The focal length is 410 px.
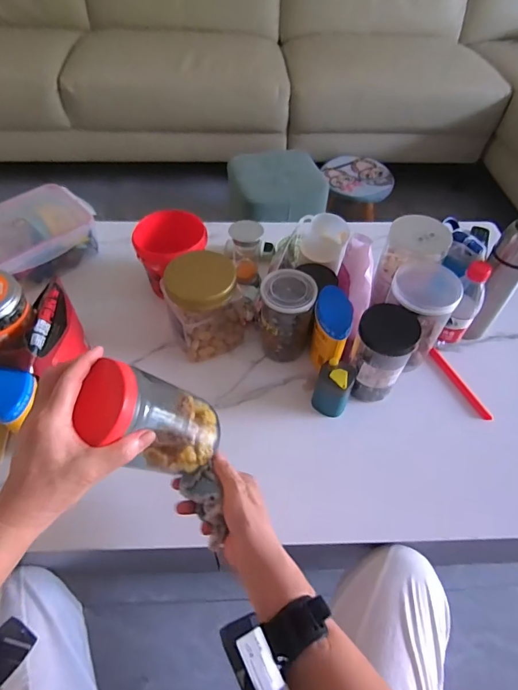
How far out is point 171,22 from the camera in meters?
1.782

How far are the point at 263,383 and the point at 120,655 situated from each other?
603 millimetres

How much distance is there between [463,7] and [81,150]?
1763 millimetres

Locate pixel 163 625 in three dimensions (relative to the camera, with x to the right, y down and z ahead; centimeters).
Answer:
(-19.0, 56.2, 81.3)

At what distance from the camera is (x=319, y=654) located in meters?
0.347

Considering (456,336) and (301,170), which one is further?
(301,170)

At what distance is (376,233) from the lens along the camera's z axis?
2.696 ft

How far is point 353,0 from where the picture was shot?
174.0cm

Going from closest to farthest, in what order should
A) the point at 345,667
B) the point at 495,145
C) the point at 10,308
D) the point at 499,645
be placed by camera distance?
the point at 345,667, the point at 10,308, the point at 499,645, the point at 495,145

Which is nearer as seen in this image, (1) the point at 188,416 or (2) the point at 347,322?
(1) the point at 188,416

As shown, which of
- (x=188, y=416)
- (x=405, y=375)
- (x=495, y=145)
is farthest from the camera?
(x=495, y=145)

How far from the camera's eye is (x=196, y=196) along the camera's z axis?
1.763m

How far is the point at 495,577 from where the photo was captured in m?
0.871

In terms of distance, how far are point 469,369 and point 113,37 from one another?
1663 mm

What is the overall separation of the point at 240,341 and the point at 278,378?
0.103 metres

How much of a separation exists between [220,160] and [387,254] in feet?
3.763

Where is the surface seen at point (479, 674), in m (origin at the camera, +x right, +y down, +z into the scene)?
(0.429, 0.641, 0.793)

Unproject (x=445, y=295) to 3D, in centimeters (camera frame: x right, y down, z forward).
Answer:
(28.6, -7.6, 62.4)

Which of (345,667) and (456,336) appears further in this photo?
(456,336)

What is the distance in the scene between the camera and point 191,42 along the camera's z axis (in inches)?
56.50

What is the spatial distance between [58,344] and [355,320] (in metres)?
0.452

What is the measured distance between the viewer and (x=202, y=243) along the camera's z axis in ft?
2.454

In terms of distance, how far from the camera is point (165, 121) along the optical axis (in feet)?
4.942
